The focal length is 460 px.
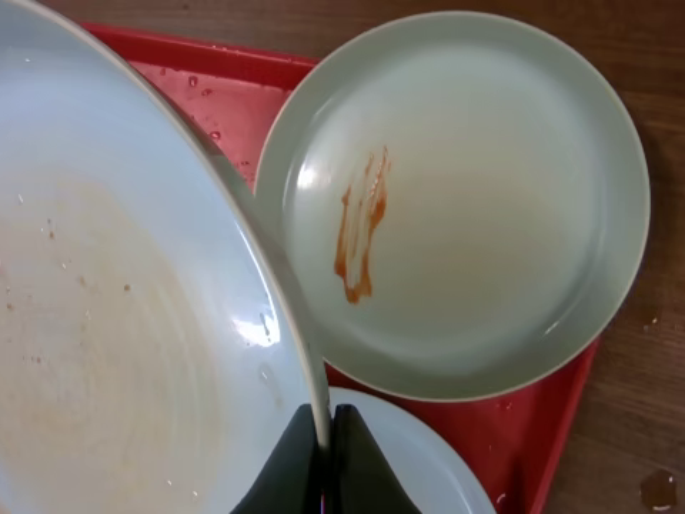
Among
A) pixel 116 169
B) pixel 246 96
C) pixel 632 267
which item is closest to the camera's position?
pixel 116 169

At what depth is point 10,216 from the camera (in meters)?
0.118

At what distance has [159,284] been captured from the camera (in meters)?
0.104

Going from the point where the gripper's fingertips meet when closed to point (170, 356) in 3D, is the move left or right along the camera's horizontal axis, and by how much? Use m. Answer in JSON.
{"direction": "left", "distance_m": 0.037}

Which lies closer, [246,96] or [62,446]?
[62,446]

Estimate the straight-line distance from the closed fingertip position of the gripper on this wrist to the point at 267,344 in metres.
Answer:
0.020

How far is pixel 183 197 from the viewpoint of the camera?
3.79 inches

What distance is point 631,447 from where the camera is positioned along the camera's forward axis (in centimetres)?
22.6

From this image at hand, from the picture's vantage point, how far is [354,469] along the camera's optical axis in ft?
0.216

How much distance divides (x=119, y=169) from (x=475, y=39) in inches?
7.03

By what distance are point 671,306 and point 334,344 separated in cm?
16.4

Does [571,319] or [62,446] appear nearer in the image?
[62,446]

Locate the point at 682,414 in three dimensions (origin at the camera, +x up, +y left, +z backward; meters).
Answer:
(-0.074, -0.159, -0.221)

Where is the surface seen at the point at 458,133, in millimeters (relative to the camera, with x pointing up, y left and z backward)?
(62, -58, -234)

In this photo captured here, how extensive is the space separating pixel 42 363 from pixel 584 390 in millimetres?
232

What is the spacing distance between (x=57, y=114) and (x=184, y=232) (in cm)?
4.2

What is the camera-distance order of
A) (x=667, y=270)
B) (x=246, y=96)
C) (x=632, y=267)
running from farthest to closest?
(x=246, y=96)
(x=667, y=270)
(x=632, y=267)

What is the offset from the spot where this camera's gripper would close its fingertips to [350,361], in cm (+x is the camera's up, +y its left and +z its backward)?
(-2.1, -0.7, -15.1)

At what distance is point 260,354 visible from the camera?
0.097m

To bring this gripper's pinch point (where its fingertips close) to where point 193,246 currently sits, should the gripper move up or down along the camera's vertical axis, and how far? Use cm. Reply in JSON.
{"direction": "up", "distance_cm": 3.7}

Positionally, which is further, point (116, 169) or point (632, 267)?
point (632, 267)

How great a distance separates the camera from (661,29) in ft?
0.744

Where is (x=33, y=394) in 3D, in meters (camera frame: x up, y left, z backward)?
(-0.038, 0.086, -0.125)

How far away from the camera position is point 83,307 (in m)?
0.114

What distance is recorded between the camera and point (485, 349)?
0.233 metres

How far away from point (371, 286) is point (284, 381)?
0.515ft

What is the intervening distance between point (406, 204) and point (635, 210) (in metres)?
0.101
